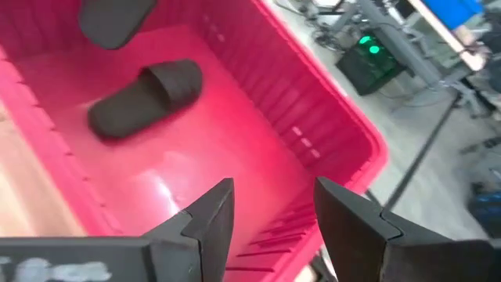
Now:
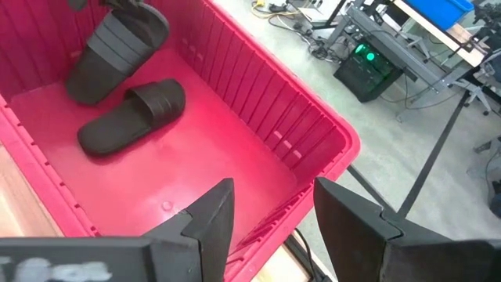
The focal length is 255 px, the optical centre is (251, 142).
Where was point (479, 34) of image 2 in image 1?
[483, 38]
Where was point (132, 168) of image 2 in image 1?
[145, 155]
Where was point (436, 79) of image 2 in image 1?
[435, 79]
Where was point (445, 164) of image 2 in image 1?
[431, 163]
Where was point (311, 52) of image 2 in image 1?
[315, 39]
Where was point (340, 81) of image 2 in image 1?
[342, 71]
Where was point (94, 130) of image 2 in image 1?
[106, 111]
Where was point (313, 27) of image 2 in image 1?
[319, 12]
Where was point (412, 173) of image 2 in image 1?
[400, 170]
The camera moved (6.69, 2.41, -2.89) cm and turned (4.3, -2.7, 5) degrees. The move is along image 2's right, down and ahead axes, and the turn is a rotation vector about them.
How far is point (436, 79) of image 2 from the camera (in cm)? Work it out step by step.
In image 1: (435, 79)
Lens distortion: small
Without the rotation = (435, 79) rotated by (-4.3, 2.7, -5) degrees = (445, 81)
Shift in x = 445 − 436 = 9 px, too small to triangulate
Depth ≈ 239.1 cm
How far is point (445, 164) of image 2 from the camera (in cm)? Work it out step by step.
In image 1: (431, 163)
Lens distortion: small
Without the rotation = (431, 163) rotated by (-4.3, 2.7, -5) degrees = (453, 166)
Shift in x = 453 − 445 = 8 px, too small to triangulate
Depth ≈ 266.1 cm
